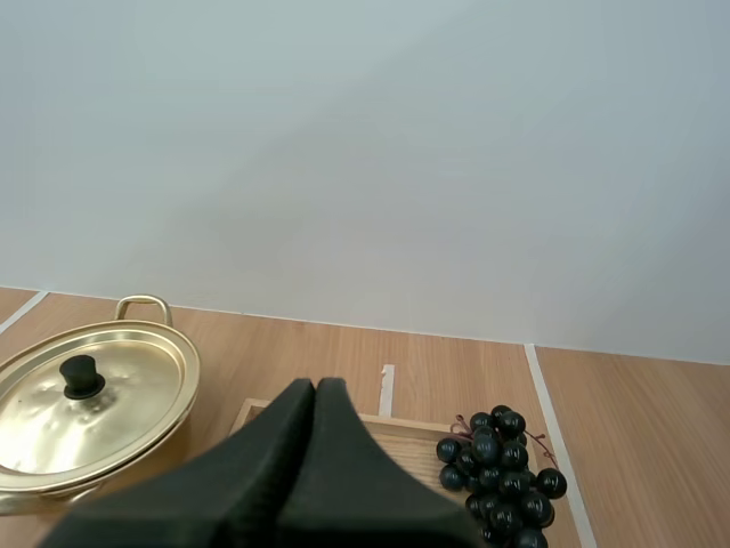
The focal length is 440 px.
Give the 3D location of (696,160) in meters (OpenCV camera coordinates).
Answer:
(0.292, -0.105, 0.389)

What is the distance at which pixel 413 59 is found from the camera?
1.216 feet

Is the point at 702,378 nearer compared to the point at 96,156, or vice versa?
the point at 96,156

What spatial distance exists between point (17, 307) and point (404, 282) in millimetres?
474

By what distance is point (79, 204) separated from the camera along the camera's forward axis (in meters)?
0.489

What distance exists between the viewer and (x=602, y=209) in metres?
0.424

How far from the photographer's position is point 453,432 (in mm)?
388

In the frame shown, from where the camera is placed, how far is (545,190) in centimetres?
42.1

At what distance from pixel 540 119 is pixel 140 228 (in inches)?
17.00

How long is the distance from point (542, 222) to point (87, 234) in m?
0.506

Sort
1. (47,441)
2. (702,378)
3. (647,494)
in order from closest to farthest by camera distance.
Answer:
(47,441), (647,494), (702,378)

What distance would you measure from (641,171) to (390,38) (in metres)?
0.255

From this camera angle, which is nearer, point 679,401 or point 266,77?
point 266,77

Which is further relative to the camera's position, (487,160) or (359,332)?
(359,332)

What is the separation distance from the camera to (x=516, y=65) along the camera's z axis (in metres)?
0.364

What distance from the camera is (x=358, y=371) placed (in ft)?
1.570

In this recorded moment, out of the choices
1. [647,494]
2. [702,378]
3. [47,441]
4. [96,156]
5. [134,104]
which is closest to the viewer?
[47,441]

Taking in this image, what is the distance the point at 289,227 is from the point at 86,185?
0.739 ft

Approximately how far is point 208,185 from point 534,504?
0.406m

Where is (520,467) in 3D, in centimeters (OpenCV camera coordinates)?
(11.2, 13.9, 32.2)

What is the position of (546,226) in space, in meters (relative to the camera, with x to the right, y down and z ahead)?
(0.179, -0.052, 0.441)

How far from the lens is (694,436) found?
0.425 metres

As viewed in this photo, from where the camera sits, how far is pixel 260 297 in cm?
53.5
